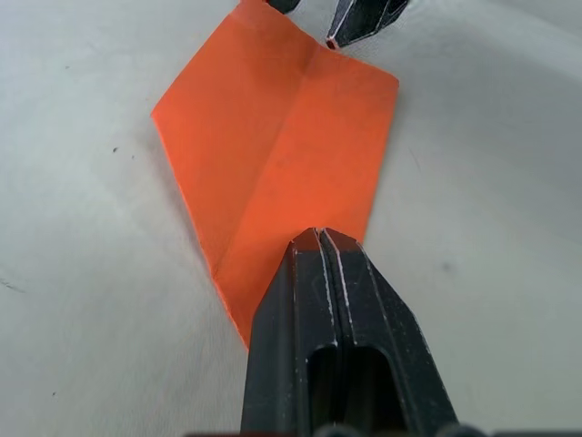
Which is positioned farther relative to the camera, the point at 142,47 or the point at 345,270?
the point at 142,47

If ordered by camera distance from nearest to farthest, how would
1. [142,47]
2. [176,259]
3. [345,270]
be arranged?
[345,270], [176,259], [142,47]

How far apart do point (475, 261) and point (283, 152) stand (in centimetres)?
7.3

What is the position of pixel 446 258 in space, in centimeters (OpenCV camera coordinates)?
(5.1, 1.3, 11.7)

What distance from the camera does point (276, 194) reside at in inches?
4.22

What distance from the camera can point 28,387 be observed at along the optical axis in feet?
0.268

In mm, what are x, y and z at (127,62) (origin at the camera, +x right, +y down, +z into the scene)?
(-65, -62, 141)

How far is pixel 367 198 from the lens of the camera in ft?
0.383

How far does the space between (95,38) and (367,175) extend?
12.8 centimetres

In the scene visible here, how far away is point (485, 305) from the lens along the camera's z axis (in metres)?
0.110

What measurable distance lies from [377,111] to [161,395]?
11.8cm

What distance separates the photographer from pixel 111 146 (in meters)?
0.118

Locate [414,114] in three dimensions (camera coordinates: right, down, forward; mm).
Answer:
(50, -42, 144)

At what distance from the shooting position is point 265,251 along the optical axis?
0.097 m

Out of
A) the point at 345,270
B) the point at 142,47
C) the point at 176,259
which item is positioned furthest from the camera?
the point at 142,47

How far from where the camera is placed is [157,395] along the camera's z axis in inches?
3.32

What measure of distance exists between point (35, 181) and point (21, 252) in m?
0.024

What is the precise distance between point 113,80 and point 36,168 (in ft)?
0.147

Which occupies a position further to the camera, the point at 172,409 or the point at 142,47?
the point at 142,47

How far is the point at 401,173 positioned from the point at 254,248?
0.062m

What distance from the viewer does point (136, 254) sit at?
10.0 centimetres

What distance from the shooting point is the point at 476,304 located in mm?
110

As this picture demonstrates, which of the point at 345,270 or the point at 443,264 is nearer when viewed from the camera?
the point at 345,270
